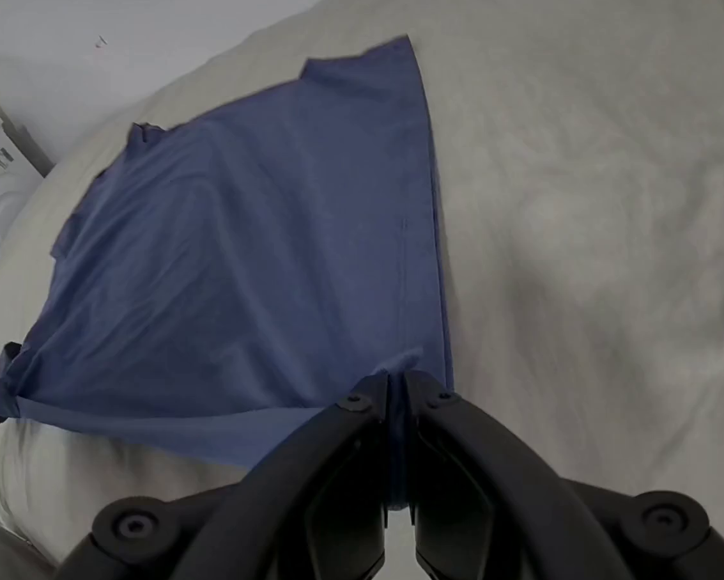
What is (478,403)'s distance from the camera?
0.539 feet

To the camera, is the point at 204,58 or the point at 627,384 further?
the point at 204,58

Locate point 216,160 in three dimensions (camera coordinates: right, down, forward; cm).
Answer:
(-15.8, -13.1, 35.3)

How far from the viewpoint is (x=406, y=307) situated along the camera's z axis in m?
0.20

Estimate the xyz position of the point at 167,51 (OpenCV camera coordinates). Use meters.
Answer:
(-0.659, -0.724, 0.895)

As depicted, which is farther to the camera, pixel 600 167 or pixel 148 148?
pixel 148 148

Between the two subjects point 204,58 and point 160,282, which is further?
point 204,58

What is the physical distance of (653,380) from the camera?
13.0 centimetres

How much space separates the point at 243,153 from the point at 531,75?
291mm

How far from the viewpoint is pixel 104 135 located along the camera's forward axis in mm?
875

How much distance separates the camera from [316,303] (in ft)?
0.73

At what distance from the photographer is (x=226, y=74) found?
63.0cm

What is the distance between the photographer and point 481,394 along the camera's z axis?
16.6cm

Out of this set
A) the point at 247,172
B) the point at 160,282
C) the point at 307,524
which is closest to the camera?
the point at 307,524

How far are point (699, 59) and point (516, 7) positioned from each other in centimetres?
24.6

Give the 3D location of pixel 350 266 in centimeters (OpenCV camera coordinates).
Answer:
(-0.7, -1.4, 22.4)

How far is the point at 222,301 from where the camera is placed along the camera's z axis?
9.97 inches

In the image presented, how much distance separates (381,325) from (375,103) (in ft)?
0.73

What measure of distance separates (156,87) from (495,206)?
1279 millimetres

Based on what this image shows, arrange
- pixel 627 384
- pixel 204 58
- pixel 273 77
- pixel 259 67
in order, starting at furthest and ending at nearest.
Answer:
pixel 204 58, pixel 259 67, pixel 273 77, pixel 627 384

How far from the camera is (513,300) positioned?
7.09 inches

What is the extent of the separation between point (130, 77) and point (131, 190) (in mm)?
931

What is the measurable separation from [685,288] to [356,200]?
0.21 meters
